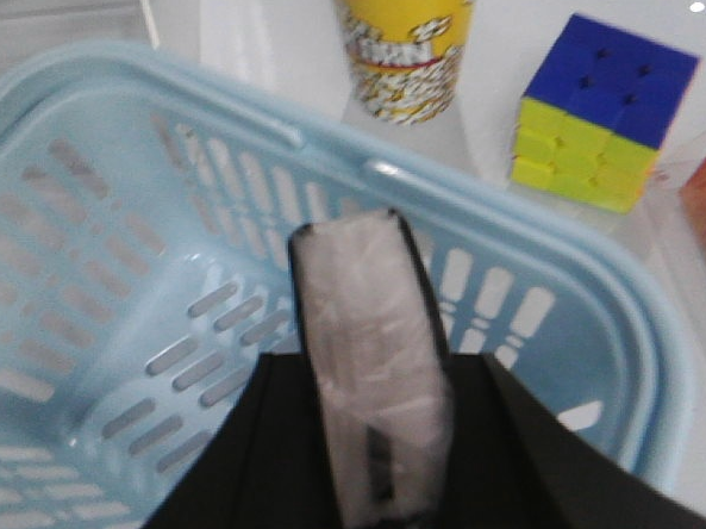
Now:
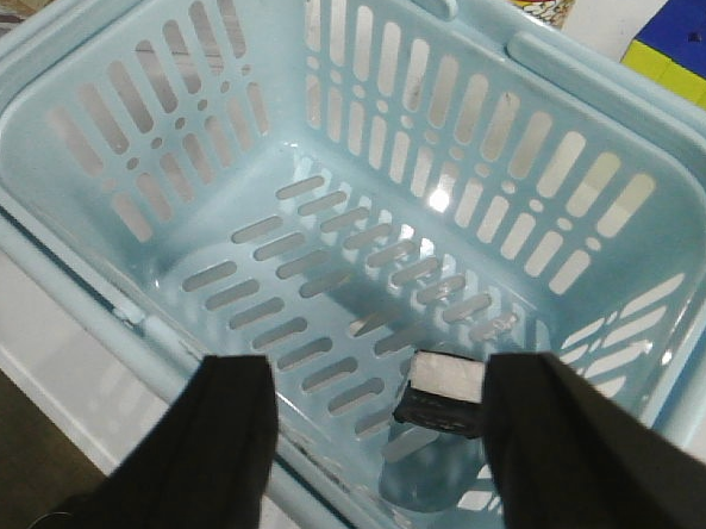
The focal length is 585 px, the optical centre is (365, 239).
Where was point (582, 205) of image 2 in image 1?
[491, 309]
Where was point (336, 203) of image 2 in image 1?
[252, 310]
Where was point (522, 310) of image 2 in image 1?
hidden
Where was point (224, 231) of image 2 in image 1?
[138, 364]
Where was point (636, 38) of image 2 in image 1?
[527, 94]
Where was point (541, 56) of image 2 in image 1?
[400, 183]
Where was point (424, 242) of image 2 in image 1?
hidden
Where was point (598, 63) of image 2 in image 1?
[460, 185]
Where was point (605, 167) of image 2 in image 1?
[500, 279]
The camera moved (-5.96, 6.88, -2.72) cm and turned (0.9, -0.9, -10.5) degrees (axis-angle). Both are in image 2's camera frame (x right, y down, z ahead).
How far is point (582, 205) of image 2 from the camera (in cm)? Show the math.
Same point in image 1: (491, 309)
Lens distortion: small
With the camera's turn undone = (491, 309) rotated by (-0.9, 0.9, 10.5) degrees = (485, 341)
Disparity in y = 341 - 205 = 136 px
Pixels from centre = 341 - 239 = 102 px
Depth = (focal length * move down - pixels from centre * move ahead) / disparity = (585 * 6.88 - 102 * (-2.72)) / 136 = (4024.8 - (-277.44)) / 136 = 4302.24 / 136 = 31.6 cm
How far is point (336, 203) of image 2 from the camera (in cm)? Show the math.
Same point in image 1: (252, 310)
Lens distortion: small
With the camera's turn undone = (252, 310) rotated by (-0.9, 0.9, 10.5) degrees = (249, 298)
Disparity in y = 298 - 203 = 95 px
Pixels from centre = 298 - 239 = 59 px
Depth = (focal length * move down - pixels from centre * move ahead) / disparity = (585 * 6.88 - 59 * (-2.72)) / 95 = (4024.8 - (-160.48)) / 95 = 4185.28 / 95 = 44.1 cm
